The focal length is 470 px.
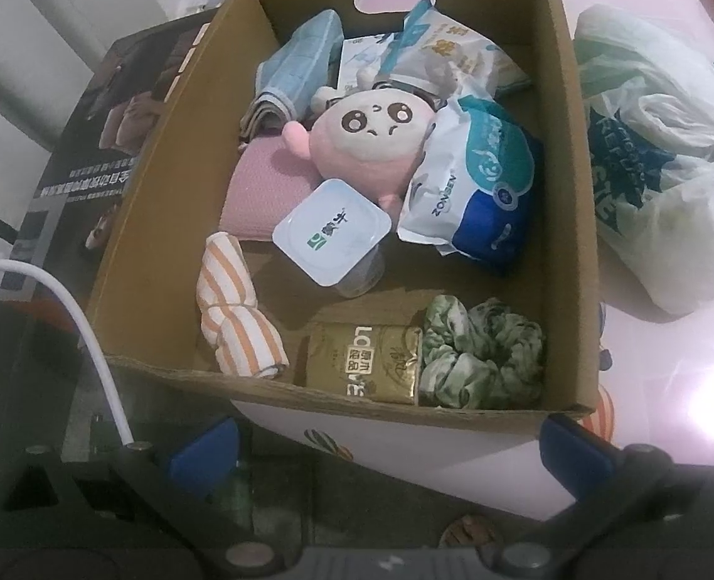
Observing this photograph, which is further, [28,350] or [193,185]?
[28,350]

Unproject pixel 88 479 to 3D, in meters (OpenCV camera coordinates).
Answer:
(-0.055, 0.037, 0.079)

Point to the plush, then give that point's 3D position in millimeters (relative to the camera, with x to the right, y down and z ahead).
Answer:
(369, 142), at (8, -103, 318)

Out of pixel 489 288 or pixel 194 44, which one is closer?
pixel 489 288

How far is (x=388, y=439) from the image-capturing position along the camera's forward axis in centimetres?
33.0

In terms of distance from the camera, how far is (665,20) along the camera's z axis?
383mm

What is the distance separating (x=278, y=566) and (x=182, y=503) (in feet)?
0.083

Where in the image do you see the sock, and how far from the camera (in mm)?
(238, 314), 332 mm

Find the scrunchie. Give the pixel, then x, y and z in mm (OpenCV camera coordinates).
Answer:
(482, 361), at (78, 45, 284)

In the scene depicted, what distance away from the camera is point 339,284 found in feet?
1.056

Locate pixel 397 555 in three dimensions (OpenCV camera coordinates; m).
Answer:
(0.005, 0.038, 0.060)

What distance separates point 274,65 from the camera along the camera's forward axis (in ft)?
1.354

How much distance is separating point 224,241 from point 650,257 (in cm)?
30.7

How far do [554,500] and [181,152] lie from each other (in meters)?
0.378

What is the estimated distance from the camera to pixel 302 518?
807 millimetres

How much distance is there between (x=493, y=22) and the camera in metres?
0.372

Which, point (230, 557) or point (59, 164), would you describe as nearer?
point (230, 557)

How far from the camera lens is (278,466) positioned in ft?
2.801

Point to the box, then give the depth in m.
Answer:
[576, 195], 0.214 m

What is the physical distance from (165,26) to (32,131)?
653 mm

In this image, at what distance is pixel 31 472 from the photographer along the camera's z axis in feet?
0.243
